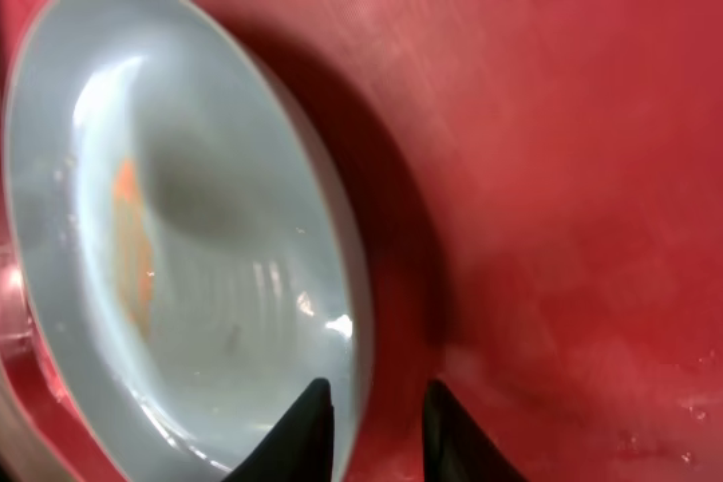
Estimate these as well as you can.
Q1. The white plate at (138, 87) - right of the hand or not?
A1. No

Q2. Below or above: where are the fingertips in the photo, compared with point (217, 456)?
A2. Above

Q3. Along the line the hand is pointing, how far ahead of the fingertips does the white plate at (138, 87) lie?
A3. Roughly 3.1in

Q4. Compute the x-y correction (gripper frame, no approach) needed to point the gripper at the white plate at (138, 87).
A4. 3.2in to the left, then 2.3in up

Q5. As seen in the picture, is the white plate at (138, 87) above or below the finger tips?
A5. Above

